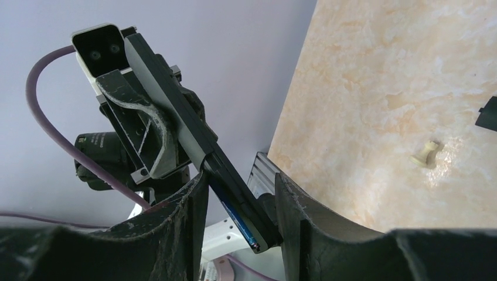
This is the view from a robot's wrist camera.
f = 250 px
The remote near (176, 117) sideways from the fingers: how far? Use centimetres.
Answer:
3.6 centimetres left
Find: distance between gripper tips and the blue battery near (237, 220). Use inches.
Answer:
1.0 inches
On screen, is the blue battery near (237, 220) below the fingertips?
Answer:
yes
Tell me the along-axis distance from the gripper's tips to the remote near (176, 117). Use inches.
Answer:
0.8 inches
